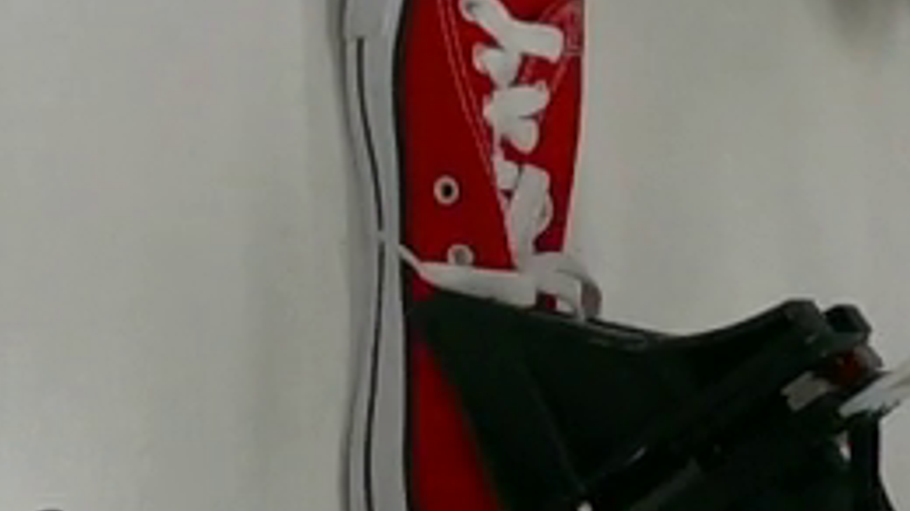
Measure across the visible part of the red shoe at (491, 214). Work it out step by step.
Real size ≈ 7.1 cm
Edges: (350, 217), (571, 213)
Apparent size = √((571 − 350)² + (217 − 213)²) = 221 px
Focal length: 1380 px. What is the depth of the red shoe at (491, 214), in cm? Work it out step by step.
Depth = focal length × real size ÷ apparent size = 1380 × 7.1 ÷ 221 = 44.3 cm
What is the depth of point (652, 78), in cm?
55.0
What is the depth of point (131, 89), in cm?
37.8
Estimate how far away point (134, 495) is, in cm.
36.7
